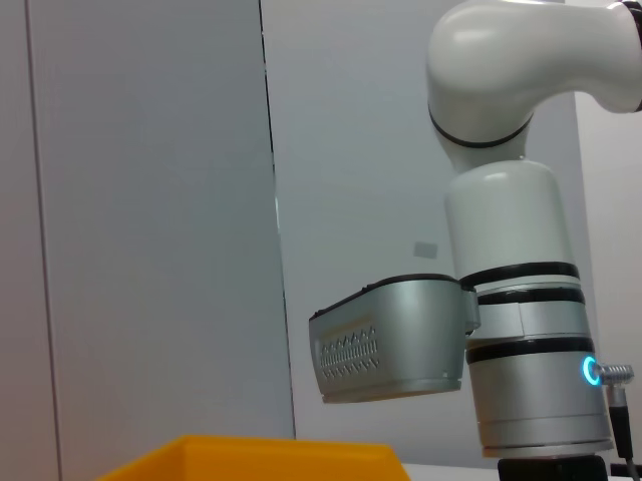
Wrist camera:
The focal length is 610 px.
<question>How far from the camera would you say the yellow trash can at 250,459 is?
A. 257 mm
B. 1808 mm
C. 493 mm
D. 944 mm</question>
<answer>C. 493 mm</answer>
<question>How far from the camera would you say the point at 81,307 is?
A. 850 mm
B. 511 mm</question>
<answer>B. 511 mm</answer>
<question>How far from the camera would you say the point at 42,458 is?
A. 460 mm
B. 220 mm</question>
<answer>A. 460 mm</answer>
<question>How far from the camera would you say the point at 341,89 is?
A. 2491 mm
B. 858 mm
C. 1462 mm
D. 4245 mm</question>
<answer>B. 858 mm</answer>
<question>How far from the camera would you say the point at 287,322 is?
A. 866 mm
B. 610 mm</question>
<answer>A. 866 mm</answer>
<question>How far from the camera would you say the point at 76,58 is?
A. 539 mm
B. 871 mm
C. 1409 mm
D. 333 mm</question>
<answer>A. 539 mm</answer>
